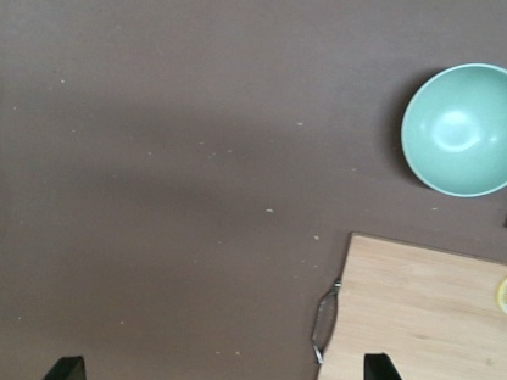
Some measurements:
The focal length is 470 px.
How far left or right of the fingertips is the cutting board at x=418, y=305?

Compared with the fingertips, the cutting board at x=418, y=305 sits off to the side by 20.3 cm right.

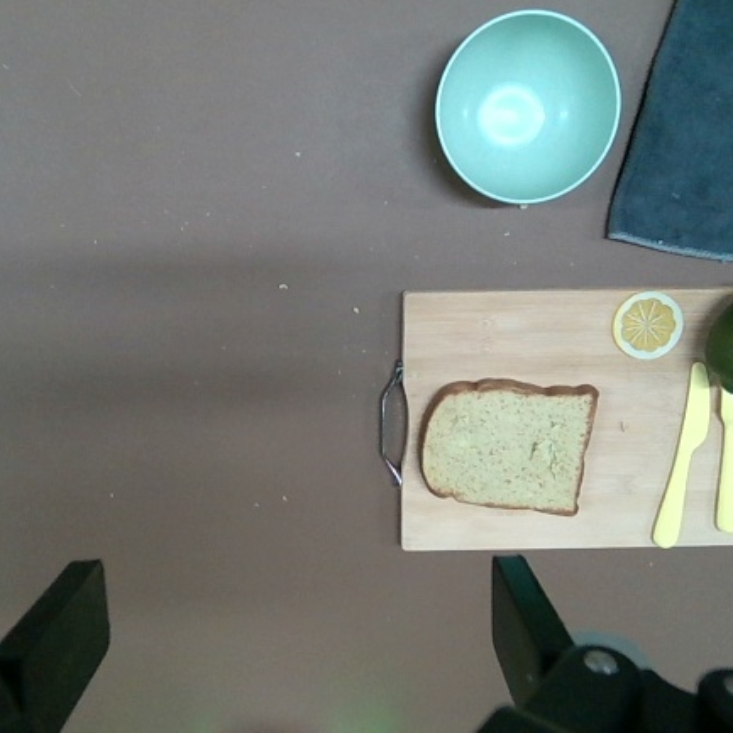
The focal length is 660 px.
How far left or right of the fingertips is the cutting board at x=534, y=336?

Compared with the fingertips, the cutting board at x=534, y=336 sits off to the side by 17.3 cm right.

